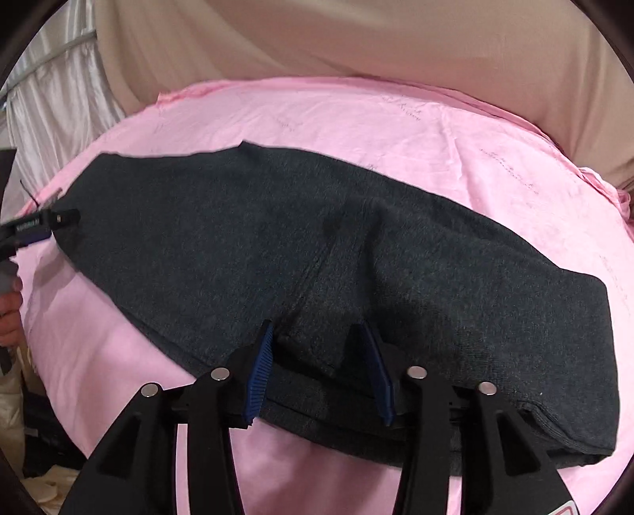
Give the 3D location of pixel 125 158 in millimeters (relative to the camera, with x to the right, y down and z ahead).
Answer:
(-290, -163, 262)

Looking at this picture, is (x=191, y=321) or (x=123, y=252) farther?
(x=123, y=252)

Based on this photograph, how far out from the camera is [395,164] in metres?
0.228

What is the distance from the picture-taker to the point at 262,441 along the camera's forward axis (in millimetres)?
94

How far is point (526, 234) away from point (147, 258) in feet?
1.062

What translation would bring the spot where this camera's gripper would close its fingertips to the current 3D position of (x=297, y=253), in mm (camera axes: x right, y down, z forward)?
(-13, -44, 20)

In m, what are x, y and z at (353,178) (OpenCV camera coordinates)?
(0.028, -0.069, 0.186)

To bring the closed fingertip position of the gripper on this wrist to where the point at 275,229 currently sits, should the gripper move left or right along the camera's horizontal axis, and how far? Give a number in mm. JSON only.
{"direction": "left", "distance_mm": 29}

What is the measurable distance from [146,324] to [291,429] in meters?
0.108

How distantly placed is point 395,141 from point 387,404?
291 mm

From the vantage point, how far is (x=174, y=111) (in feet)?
1.581

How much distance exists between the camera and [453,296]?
0.377ft

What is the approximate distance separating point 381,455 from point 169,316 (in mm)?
138

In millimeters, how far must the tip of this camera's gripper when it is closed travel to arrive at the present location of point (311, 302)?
19

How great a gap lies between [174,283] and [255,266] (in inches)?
2.27

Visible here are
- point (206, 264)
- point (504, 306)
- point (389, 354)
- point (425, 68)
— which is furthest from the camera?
point (425, 68)

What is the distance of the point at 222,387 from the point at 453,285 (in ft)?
0.389

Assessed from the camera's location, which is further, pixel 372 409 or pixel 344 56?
pixel 344 56

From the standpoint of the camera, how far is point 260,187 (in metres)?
0.190

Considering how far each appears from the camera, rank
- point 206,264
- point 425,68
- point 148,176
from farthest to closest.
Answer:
point 425,68 > point 148,176 > point 206,264

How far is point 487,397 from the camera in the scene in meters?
0.056

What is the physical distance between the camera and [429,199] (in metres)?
0.168

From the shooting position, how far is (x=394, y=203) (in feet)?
0.550

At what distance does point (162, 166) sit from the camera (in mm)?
236

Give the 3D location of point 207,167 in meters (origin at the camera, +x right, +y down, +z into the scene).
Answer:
(-0.111, -0.100, 0.218)

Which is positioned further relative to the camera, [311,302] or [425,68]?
[425,68]

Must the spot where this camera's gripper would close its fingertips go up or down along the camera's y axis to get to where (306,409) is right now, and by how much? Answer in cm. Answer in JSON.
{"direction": "down", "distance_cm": 2.8}
